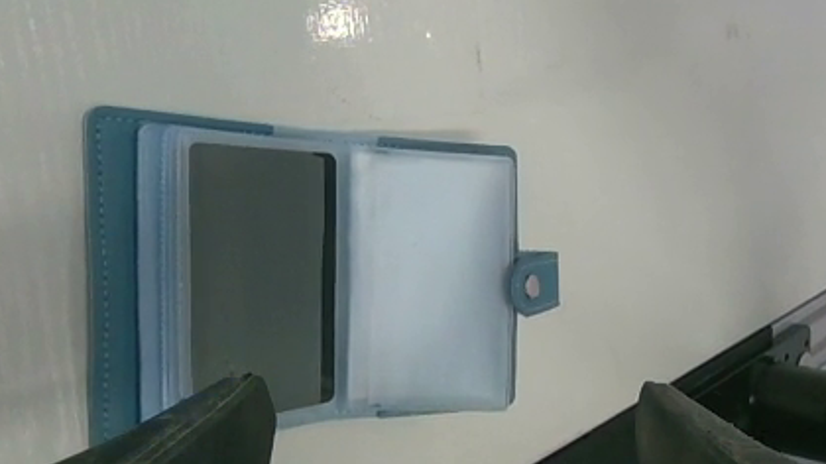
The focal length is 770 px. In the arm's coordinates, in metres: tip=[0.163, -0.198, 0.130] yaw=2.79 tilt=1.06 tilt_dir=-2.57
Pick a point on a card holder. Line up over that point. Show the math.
Card holder: at (345, 268)
Going straight down, the gripper lands at: (175, 325)
Offset right in the picture ≈ 0.059 m
Offset up in the picture ≈ 0.014 m
Picture right, in the arm's axes = (cos(yaw), sin(yaw)) = (cos(2.79), sin(2.79)) = (-0.939, 0.344)
Picture up, in the arm's axes = (-sin(yaw), cos(yaw)) = (-0.344, -0.939)
Move = offset right × picture right + offset up × picture up = 0.059 × (-0.939, 0.344) + 0.014 × (-0.344, -0.939) = (-0.060, 0.007) m
New position = tip + move = (0.163, -0.198) + (-0.060, 0.007) = (0.103, -0.191) m
Length of the move = √((-0.060)² + 0.007²) = 0.060 m
Lined up before the move (within 0.02 m)? 0.060 ≥ 0.02, so no
